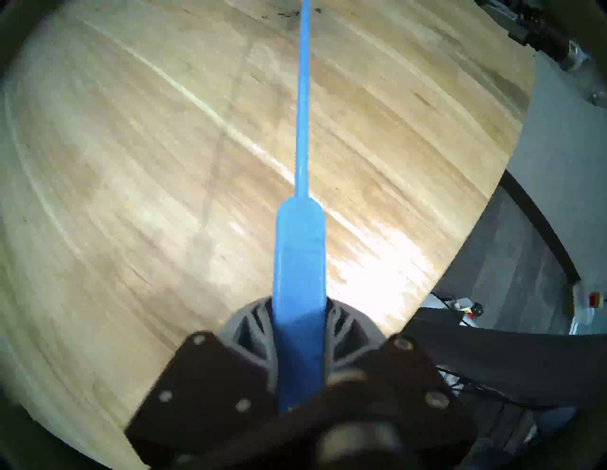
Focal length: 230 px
Can you tell how far the spot at x=359, y=31 is from the camera? about 31.2 cm
distance camera the spot at x=170, y=375 about 6.1 cm
how far the spot at x=279, y=171 from the spot at x=170, y=375 about 20.4 cm
Compute the depth of the spot at x=427, y=143 in camera coordinates. about 27.9 cm
What's the distance from my viewpoint to the spot at x=142, y=125? about 22.1 cm
Find the distance between the spot at x=427, y=143 and the spot at x=142, y=125. about 33.6 cm
